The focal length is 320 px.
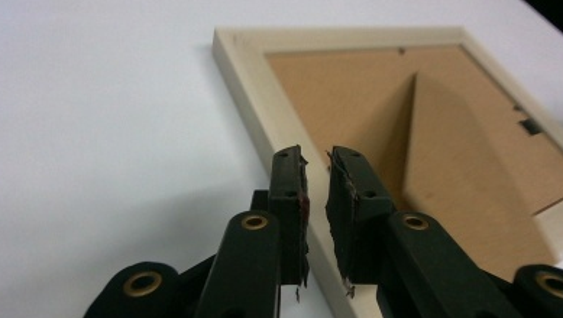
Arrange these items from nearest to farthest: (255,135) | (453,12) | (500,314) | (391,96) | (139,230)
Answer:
(500,314)
(139,230)
(255,135)
(391,96)
(453,12)

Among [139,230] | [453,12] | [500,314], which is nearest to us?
[500,314]

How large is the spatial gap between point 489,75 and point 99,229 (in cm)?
31.3

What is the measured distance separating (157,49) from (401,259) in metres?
0.199

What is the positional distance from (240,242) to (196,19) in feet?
0.705

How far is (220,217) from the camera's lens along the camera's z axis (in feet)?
0.502

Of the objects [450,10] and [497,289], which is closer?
[497,289]

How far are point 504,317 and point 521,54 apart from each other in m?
0.423

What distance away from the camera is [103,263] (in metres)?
0.128

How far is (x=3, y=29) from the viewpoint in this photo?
182 mm

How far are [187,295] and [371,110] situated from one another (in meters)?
0.179

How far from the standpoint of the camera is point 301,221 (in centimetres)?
7.8

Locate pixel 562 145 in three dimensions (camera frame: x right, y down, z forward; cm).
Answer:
(21.7, -1.1, 23.8)

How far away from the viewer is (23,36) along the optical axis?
7.19 inches

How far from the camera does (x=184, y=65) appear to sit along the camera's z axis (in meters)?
0.204

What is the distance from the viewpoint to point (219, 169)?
0.549 feet

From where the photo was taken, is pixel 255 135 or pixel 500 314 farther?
pixel 255 135

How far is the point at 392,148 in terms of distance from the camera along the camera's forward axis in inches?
7.95

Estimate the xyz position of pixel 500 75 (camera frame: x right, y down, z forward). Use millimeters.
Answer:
(192, -73, 273)

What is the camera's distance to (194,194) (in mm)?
156

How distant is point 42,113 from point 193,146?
0.075 meters

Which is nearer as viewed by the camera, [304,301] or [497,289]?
[497,289]

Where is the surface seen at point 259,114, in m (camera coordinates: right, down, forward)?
(-0.012, -0.024, 0.171)
